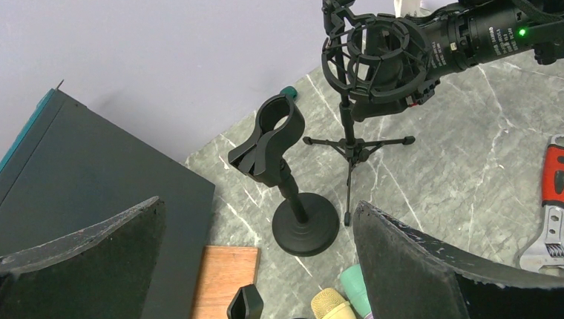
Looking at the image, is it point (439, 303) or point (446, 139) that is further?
point (446, 139)

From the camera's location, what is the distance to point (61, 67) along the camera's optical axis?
1.553ft

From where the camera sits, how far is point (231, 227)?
22.08 inches

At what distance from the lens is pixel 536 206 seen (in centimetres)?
45.9

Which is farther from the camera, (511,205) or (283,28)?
(283,28)

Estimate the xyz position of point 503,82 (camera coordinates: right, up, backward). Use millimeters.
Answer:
(406, 141, -598)

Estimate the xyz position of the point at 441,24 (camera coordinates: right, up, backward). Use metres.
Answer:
(0.158, 0.134, -0.324)

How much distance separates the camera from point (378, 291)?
116 millimetres

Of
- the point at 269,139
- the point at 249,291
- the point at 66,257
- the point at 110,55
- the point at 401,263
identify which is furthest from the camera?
the point at 110,55

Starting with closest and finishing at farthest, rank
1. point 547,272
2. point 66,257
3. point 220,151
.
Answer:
point 66,257 < point 547,272 < point 220,151

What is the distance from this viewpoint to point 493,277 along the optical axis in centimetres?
6.7

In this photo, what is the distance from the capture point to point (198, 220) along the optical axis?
0.529 meters

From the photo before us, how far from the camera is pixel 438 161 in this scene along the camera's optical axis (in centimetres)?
53.7

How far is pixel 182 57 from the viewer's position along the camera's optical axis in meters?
0.568

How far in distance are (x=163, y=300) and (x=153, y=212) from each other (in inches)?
14.42

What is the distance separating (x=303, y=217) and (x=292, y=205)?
0.159ft

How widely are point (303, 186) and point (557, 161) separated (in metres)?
0.379

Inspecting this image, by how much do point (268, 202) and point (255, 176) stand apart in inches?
9.70

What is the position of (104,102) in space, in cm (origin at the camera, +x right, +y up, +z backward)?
(-30.3, 9.8, -53.6)

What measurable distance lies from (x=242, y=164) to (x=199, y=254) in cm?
23.5

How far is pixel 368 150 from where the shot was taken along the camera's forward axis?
56.4cm

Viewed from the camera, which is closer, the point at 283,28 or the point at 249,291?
the point at 249,291

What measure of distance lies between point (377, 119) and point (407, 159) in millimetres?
105
